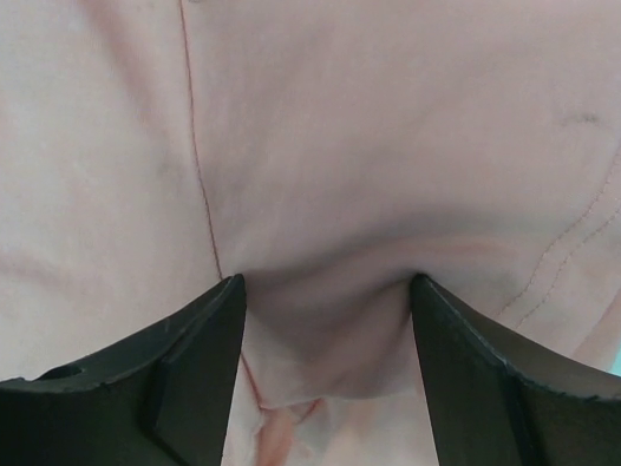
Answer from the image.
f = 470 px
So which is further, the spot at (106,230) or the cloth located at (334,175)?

spot at (106,230)

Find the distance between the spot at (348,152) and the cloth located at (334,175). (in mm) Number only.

8

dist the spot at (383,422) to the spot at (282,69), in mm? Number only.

124

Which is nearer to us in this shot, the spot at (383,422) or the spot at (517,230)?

spot at (517,230)

